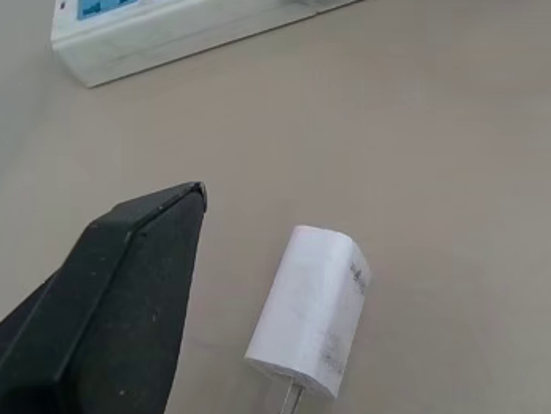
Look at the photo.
what is distance of the charger @ (311, 308) to the camera
Round it.
Roughly 19 centimetres
What depth would a depth sensor at the camera report for point (432, 215)? Round it.
Roughly 23 centimetres
If you measured from the camera, would point (386, 183) or point (195, 70) be closer?
Point (386, 183)
Need the farther of point (61, 86) and point (515, 31) from the camera.
Point (61, 86)
Compute the depth of point (322, 34) in camera coordinates. Round it.
Roughly 29 centimetres
